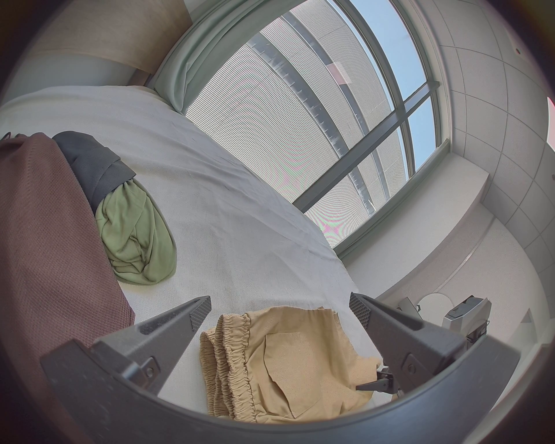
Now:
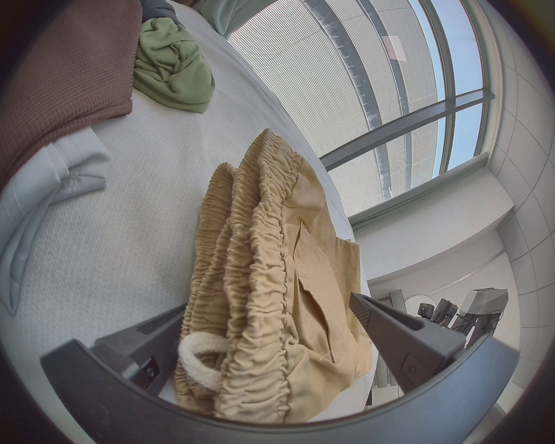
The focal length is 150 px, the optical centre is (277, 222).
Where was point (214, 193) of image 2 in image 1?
[204, 345]
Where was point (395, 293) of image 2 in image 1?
[403, 302]
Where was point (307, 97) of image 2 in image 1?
[273, 147]
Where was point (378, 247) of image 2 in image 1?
[375, 262]
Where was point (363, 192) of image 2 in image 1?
[347, 215]
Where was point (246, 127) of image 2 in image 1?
[212, 250]
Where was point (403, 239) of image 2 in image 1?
[398, 248]
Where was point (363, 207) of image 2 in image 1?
[351, 228]
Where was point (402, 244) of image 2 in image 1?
[398, 252]
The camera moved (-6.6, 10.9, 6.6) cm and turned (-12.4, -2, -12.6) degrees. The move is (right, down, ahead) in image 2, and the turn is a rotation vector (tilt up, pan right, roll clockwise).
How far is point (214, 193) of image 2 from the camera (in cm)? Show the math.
Match in image 1: (204, 345)
Lens distortion: too large to triangulate
Depth by eye ≈ 8.8 cm
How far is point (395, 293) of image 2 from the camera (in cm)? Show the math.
Match in image 1: (403, 302)
Lens distortion: too large to triangulate
Depth by eye ≈ 162.0 cm
